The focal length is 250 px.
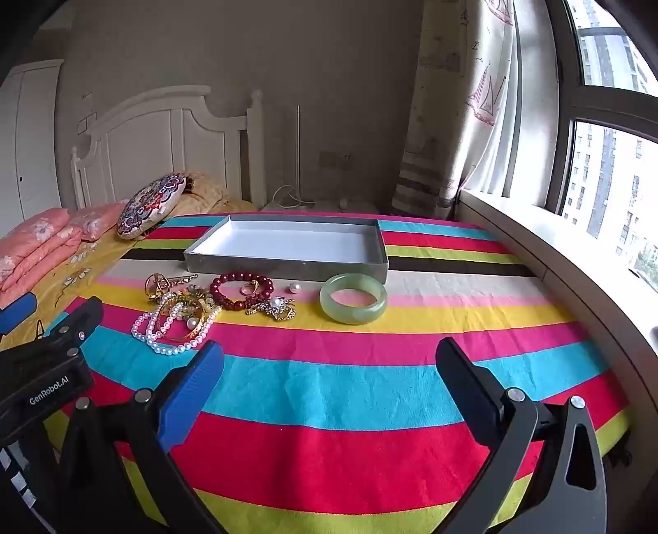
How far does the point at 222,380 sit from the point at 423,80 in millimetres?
1070

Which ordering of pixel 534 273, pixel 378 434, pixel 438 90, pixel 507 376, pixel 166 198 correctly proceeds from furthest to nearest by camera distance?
pixel 166 198
pixel 438 90
pixel 534 273
pixel 507 376
pixel 378 434

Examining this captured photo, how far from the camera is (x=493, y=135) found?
1.853ft

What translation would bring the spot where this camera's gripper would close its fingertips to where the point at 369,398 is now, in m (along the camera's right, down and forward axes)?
(0.032, 0.070, 0.062)

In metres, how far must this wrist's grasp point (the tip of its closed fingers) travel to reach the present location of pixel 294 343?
0.124

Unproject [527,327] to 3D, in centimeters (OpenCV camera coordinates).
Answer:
(26.1, 7.5, 25.4)

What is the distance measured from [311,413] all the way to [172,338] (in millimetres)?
167

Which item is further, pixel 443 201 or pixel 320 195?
pixel 320 195

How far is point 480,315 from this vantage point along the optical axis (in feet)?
0.920

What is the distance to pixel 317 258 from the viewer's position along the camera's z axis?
0.386m

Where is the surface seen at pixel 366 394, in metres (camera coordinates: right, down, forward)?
(0.030, 0.104, 0.195)

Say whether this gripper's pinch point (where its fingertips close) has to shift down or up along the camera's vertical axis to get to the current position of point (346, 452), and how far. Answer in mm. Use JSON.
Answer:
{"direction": "down", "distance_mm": 95}

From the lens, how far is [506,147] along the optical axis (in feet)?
1.957

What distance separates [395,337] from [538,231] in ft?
1.418

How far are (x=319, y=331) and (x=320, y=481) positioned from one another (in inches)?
6.08

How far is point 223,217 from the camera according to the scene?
563 millimetres

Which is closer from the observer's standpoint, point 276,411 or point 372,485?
point 372,485

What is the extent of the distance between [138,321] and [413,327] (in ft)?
1.074

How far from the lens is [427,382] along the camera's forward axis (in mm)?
202

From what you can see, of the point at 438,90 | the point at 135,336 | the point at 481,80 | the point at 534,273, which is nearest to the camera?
the point at 135,336

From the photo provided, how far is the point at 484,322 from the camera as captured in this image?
0.269 meters

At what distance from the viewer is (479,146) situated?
23.03 inches

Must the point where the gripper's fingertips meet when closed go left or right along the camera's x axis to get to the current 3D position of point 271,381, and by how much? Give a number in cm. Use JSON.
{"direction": "left", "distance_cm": 5.3}

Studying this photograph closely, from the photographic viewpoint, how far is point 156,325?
23.6 cm

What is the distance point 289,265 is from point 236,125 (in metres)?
1.038

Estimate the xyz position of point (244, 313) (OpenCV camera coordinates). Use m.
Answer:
(-0.099, 0.049, 0.277)

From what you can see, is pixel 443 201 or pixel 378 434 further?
pixel 443 201
